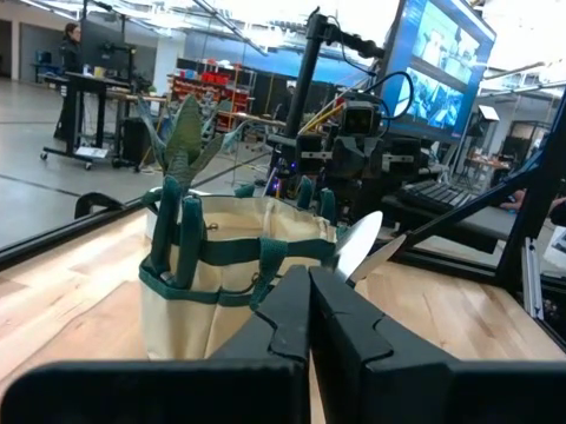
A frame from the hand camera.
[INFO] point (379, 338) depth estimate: 0.07 m
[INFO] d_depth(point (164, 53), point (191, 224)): 3.95 m
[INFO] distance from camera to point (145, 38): 4.12 m
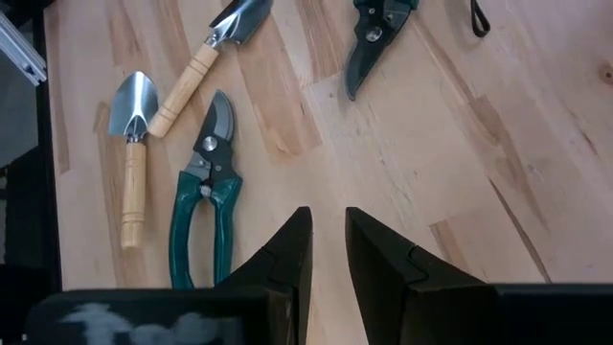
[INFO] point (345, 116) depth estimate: 0.23 m
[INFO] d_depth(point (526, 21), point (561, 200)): 0.03 m
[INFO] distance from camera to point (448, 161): 0.20 m
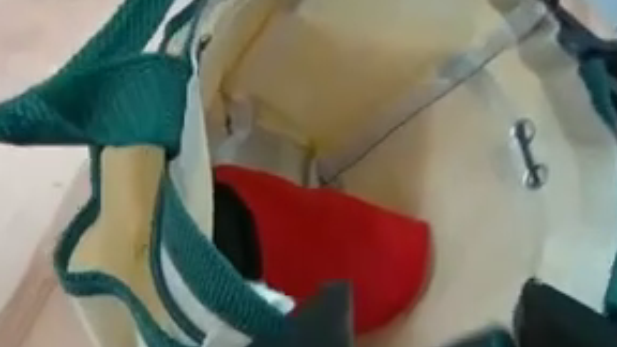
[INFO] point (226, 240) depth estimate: 0.24 m
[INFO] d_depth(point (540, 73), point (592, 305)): 0.07 m
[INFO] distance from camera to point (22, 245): 0.27 m
